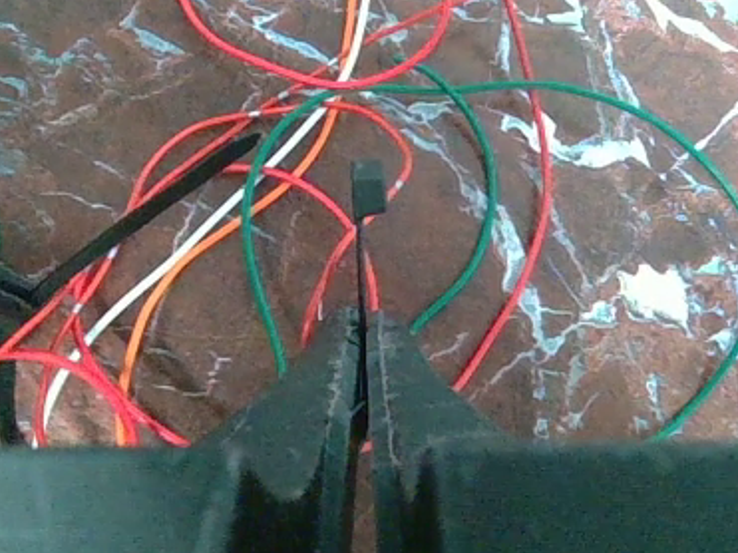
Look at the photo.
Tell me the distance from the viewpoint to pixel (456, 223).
190mm.
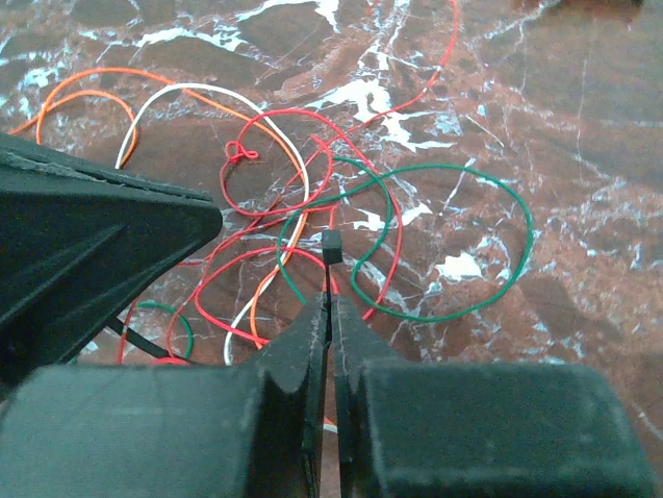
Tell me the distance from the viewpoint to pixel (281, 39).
297mm.
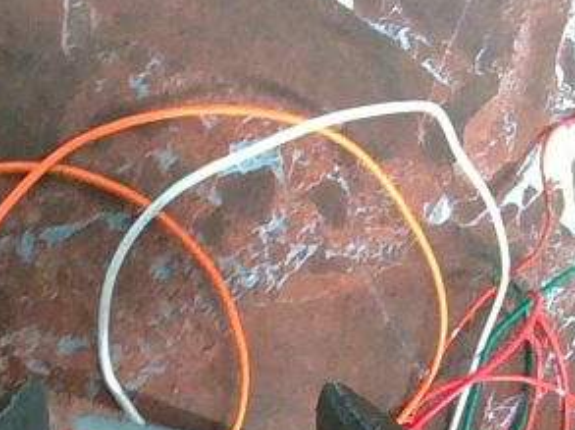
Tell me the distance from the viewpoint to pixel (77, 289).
149mm.
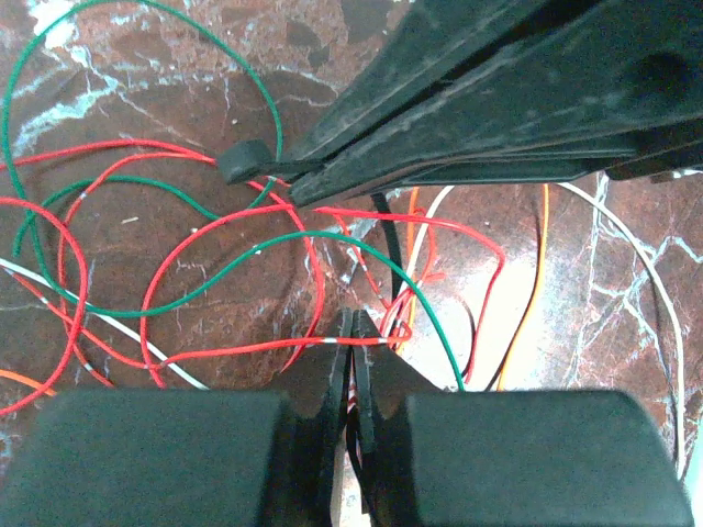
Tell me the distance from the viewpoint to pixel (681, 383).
189mm.
